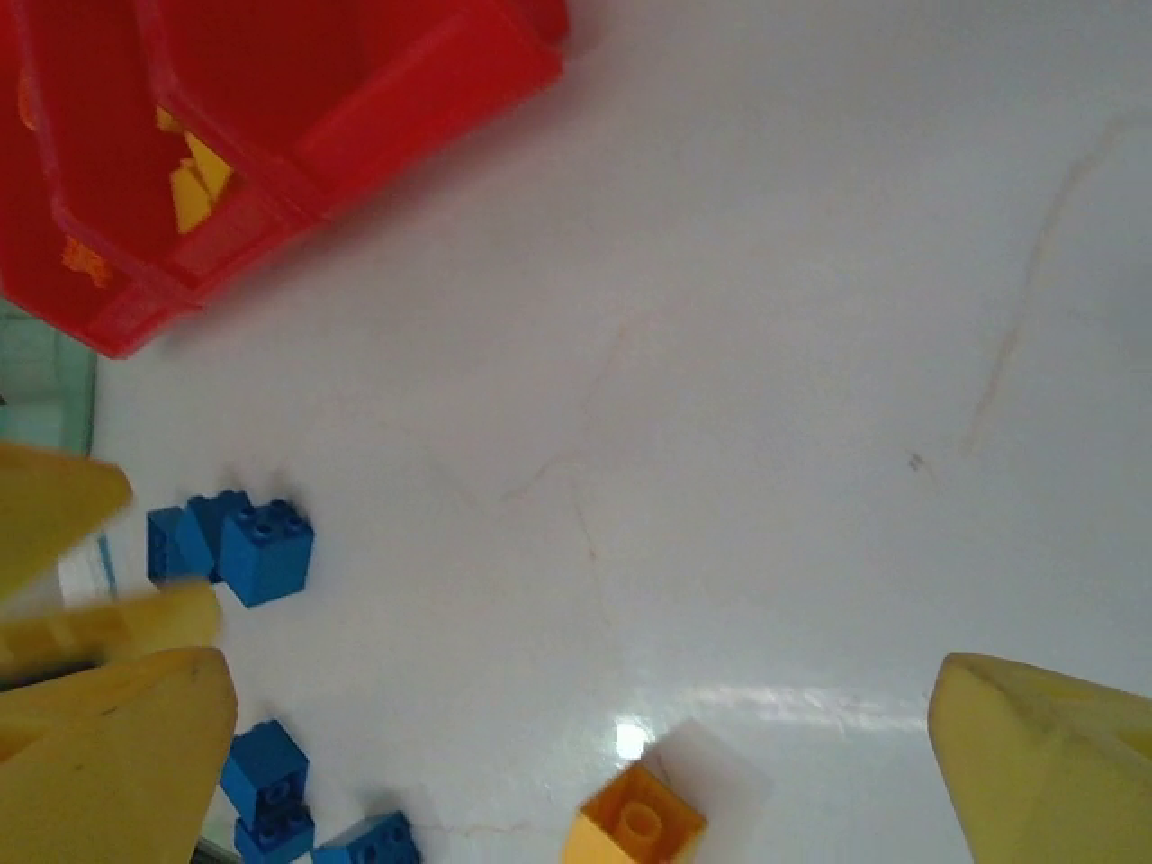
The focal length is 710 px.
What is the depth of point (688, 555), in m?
0.22
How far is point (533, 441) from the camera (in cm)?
25.3
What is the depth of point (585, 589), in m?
0.25
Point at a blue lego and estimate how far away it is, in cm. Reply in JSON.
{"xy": [265, 769], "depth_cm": 38.3}
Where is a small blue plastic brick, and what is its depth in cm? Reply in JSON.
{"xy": [265, 544], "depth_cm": 33.8}
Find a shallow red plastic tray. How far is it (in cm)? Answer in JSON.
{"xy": [317, 94], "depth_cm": 26.4}
